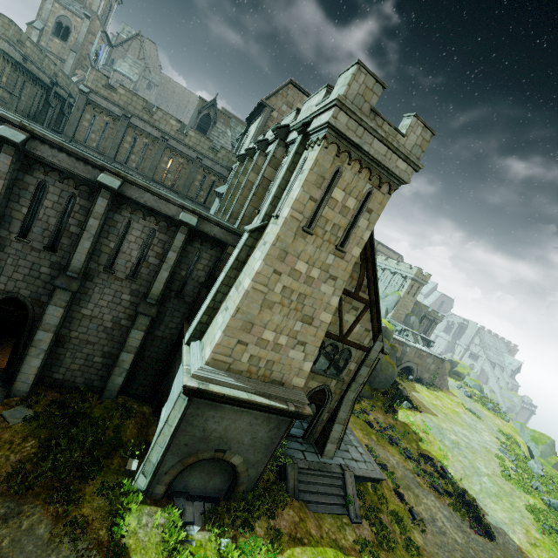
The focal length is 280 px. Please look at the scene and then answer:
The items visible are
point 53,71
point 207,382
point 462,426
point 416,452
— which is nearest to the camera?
point 207,382

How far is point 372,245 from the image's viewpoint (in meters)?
13.6

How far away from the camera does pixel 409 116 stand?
10.2 meters

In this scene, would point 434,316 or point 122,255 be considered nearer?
point 122,255

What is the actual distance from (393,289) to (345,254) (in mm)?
48790

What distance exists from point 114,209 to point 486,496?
33.2 m

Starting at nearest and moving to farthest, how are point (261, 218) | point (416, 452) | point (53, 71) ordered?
point (261, 218) → point (416, 452) → point (53, 71)

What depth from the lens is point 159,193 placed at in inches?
469

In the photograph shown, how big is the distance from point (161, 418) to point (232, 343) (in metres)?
4.64

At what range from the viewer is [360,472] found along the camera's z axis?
16.1 meters

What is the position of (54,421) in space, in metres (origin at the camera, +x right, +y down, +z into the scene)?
(-8.88, 5.64, 11.03)

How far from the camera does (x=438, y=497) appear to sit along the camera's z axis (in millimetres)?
19438

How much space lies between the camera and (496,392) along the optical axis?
234ft

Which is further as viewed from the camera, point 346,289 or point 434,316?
point 434,316

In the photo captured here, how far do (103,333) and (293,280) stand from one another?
370 inches

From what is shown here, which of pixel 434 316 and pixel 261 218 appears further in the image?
pixel 434 316

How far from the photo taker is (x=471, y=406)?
4481 centimetres

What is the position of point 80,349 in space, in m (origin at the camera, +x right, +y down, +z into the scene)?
(-9.09, 3.22, 12.79)

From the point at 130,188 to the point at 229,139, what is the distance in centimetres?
3676

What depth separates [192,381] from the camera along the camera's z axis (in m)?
9.46

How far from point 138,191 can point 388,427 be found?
27647 mm

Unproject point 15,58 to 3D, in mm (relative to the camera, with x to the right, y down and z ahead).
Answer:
(-19763, -16496, 20906)

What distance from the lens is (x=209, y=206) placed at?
27.7m
